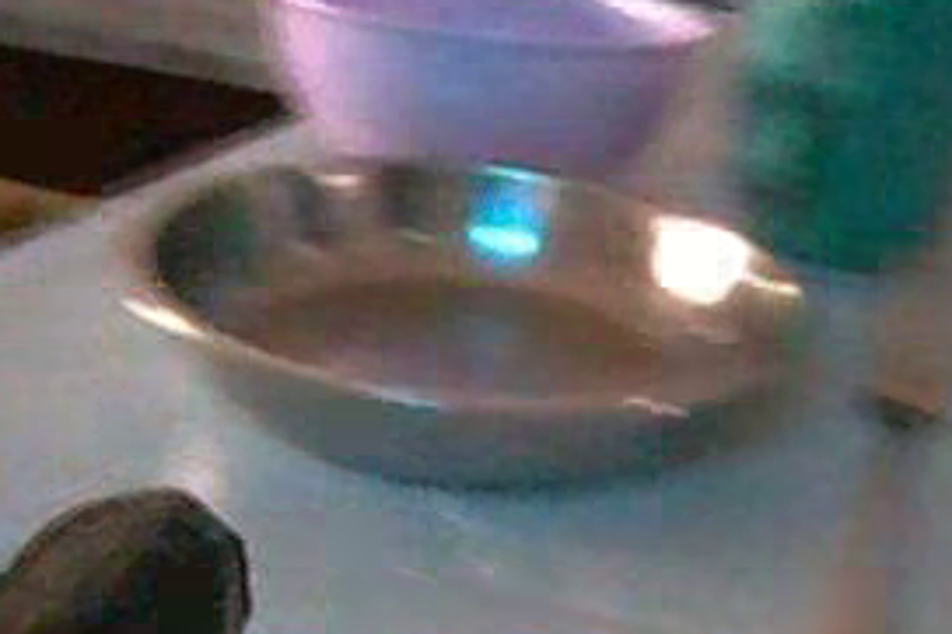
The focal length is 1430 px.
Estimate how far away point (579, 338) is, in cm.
37.4
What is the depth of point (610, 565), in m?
0.28
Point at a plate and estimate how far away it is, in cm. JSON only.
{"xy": [484, 327], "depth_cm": 37.4}
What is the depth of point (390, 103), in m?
0.42
